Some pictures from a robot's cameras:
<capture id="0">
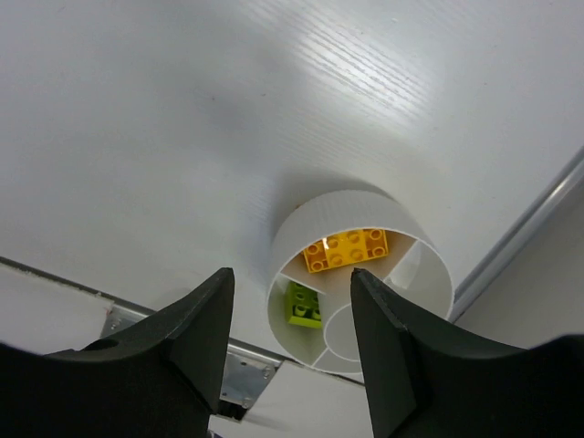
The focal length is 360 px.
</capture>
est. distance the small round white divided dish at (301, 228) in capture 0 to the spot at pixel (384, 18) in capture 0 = 0.17 metres
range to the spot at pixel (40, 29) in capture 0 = 0.27 metres
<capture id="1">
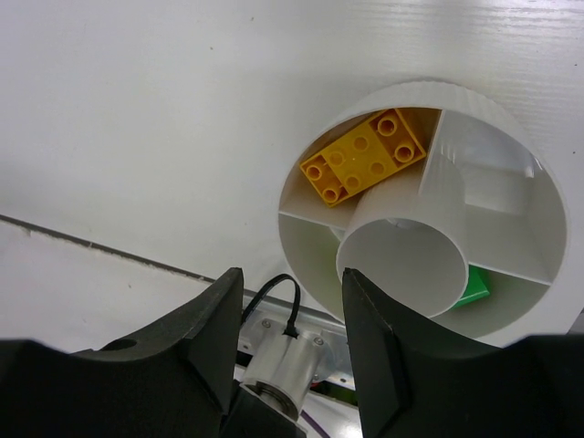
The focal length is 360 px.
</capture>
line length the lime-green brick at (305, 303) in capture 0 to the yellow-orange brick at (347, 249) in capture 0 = 0.08 metres
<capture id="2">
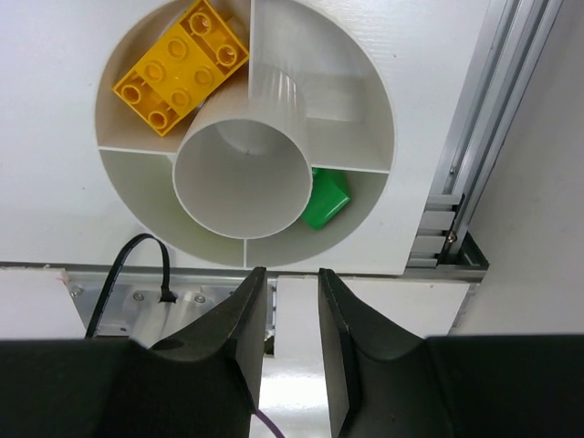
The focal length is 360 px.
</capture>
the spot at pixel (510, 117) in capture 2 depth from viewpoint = 0.30 metres
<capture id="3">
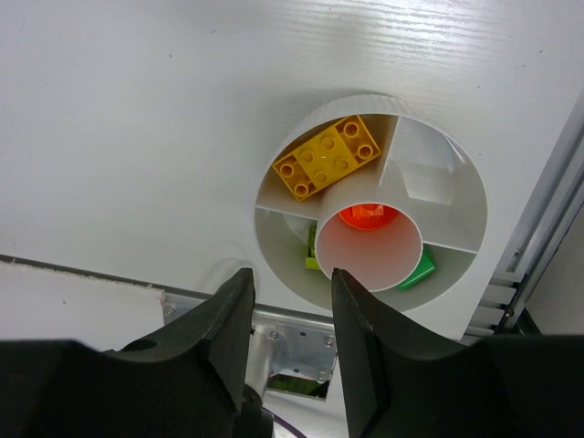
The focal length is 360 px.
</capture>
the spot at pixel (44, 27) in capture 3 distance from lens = 0.28 metres
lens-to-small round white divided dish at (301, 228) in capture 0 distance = 0.28 metres
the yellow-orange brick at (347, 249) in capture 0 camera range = 0.28 metres
